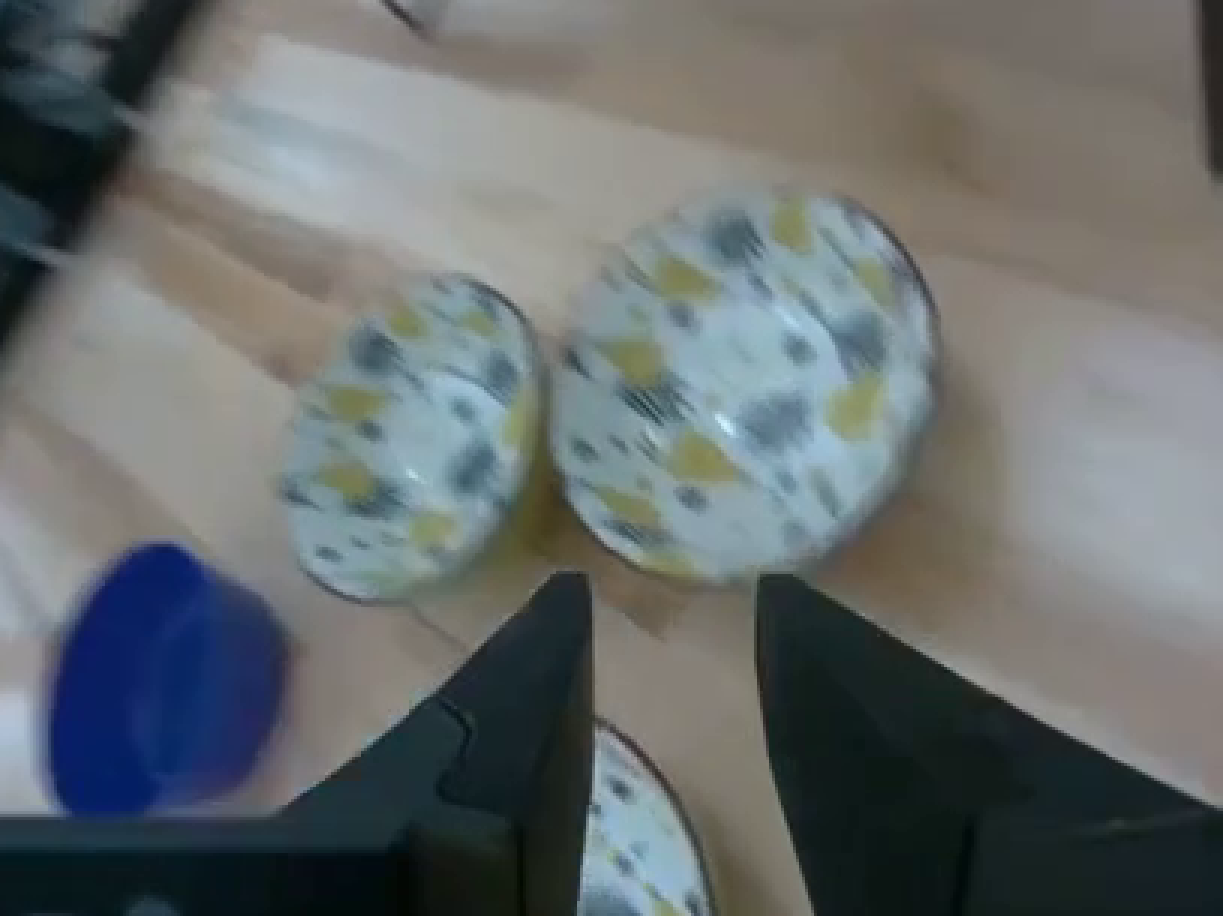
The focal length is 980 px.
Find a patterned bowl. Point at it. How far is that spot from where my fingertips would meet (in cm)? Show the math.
Where the fingertips would meet: pixel (676, 605), depth ≈ 10.9 cm
Patterned bowl: pixel (746, 376), depth ≈ 32.5 cm
Ahead = object depth − fingertip depth = 32.5 − 10.9 = 21.6 cm
Right of the fingertips ≈ 4.4 cm
Down from the fingertips ≈ -3.9 cm
Total distance = √(ahead² + right² + down²) = √(21.6² + 4.4² + (-3.9)²) = 22.4 cm
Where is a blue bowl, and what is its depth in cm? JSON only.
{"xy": [166, 692], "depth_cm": 45.7}
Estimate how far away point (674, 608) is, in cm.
32.1
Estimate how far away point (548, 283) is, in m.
0.403
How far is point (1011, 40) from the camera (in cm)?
31.7
